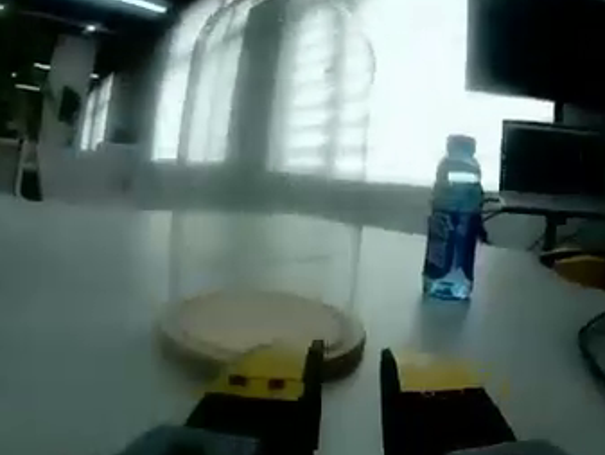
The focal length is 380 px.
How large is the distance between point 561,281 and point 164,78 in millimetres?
4357

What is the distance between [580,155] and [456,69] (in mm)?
784

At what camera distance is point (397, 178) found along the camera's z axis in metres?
1.76

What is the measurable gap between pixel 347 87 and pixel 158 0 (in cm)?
440.4

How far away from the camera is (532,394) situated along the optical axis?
0.21 metres

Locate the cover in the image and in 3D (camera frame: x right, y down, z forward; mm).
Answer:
(268,160), at (-24, -46, 263)

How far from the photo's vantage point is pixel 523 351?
11.26 inches

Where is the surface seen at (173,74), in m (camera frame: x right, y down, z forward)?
(-1.477, -1.612, 3.770)

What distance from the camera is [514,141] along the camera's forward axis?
1012 millimetres

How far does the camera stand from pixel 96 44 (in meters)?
4.21

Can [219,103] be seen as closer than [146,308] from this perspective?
Yes

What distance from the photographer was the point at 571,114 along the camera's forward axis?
1095mm

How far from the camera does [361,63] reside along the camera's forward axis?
0.26 m

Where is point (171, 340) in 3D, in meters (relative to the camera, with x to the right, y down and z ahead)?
(-0.101, 0.086, 0.267)

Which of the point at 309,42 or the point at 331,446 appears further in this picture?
the point at 309,42

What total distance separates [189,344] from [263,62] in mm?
208

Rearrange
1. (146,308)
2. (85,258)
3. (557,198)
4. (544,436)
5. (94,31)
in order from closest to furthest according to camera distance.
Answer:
(544,436)
(146,308)
(85,258)
(557,198)
(94,31)

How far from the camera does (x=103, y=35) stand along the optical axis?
13.805 ft
